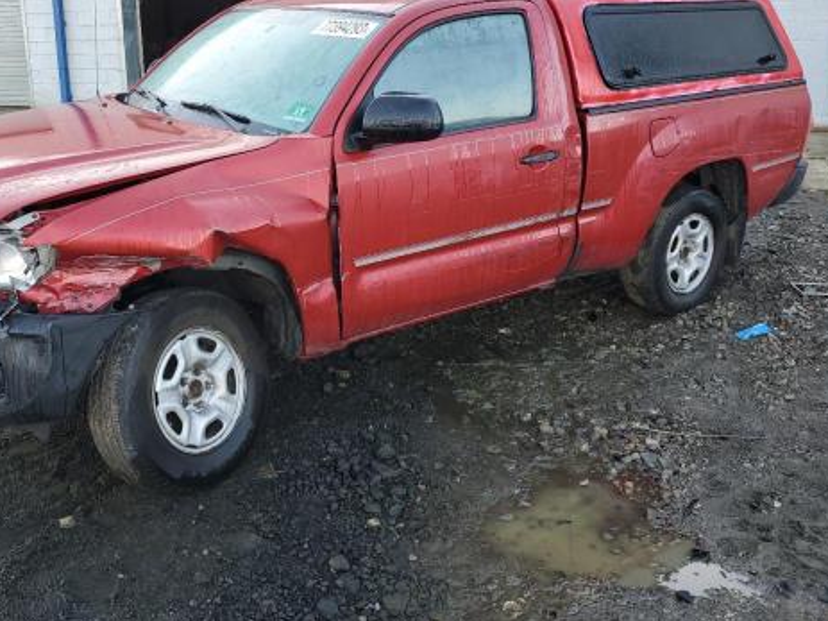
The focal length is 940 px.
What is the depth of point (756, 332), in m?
5.12
